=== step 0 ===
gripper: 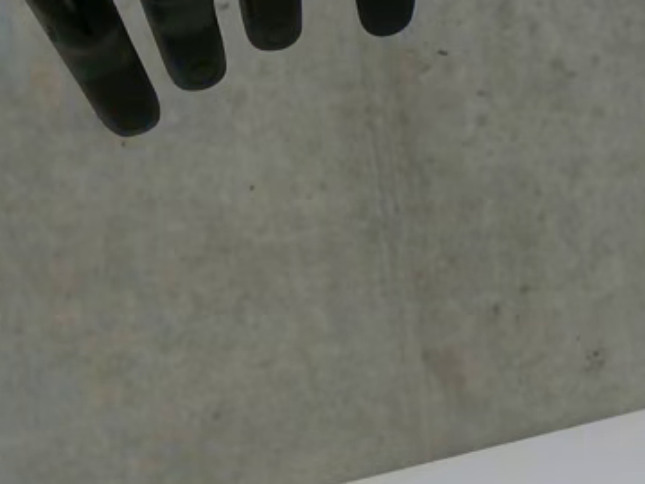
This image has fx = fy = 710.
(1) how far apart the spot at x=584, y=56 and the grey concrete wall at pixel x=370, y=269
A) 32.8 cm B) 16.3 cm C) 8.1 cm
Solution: A
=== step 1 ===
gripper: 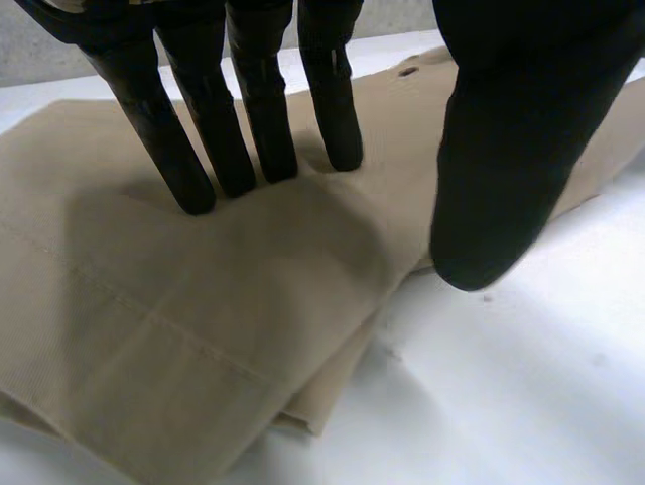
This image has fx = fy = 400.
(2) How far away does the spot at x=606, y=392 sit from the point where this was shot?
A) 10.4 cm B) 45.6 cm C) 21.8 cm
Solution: C
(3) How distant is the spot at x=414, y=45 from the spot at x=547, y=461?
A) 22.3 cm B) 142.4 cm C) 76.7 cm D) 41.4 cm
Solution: C
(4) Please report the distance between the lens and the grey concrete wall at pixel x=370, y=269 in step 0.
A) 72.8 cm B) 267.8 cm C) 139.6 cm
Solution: A
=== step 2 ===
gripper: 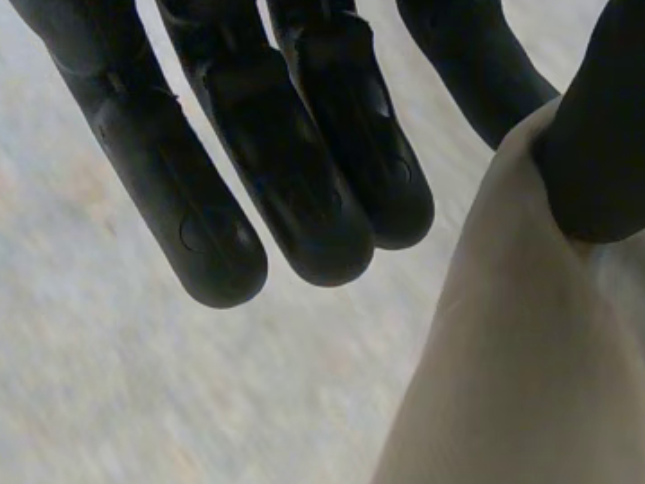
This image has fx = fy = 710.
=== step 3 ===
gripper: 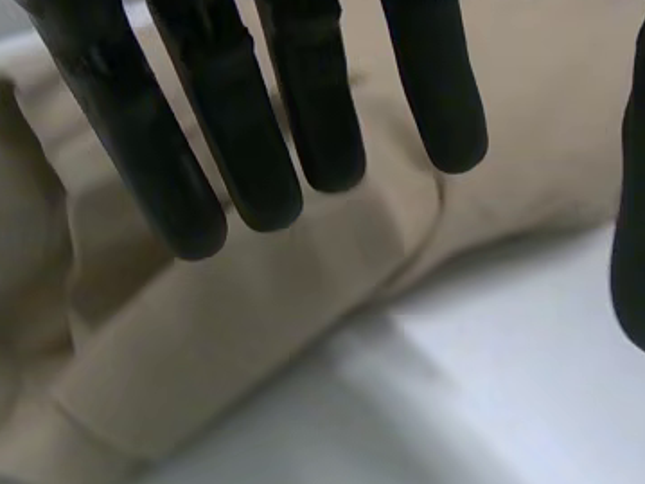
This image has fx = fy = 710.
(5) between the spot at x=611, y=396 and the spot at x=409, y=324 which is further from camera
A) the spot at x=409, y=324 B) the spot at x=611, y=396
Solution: A
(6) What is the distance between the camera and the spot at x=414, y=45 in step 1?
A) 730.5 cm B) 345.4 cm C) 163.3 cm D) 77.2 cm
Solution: D
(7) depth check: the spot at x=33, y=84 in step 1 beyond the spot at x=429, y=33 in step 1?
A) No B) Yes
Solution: A
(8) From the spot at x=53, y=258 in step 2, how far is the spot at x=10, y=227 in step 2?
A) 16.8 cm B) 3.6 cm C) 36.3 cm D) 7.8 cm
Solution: B
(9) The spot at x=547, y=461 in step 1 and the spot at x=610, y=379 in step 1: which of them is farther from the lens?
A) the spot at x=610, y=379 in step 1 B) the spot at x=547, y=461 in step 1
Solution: A
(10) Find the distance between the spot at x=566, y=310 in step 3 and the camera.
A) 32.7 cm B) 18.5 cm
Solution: A
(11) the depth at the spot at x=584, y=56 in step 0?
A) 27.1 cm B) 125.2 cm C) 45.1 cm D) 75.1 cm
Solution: D
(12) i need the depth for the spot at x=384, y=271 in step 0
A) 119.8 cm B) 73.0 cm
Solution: B
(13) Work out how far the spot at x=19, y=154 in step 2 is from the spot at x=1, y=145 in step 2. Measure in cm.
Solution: 1.3 cm.
